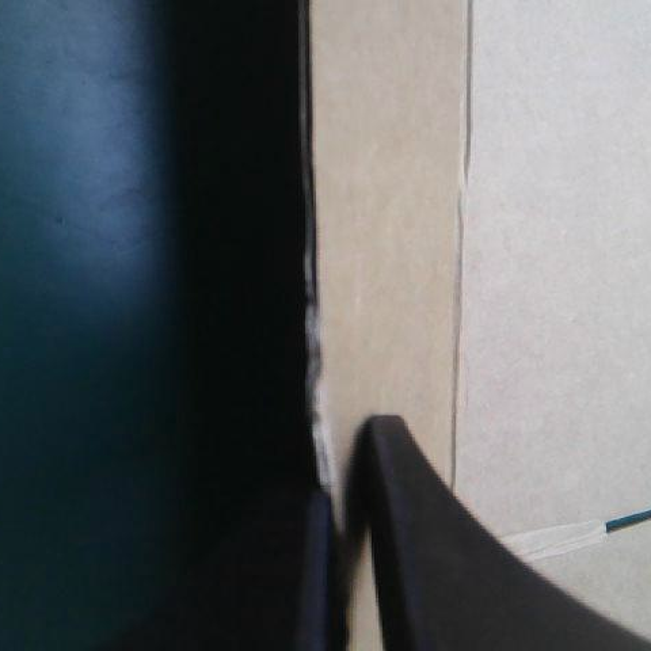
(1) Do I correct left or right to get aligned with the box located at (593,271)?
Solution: Right!
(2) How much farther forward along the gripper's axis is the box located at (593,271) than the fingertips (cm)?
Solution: It's 8.8cm.
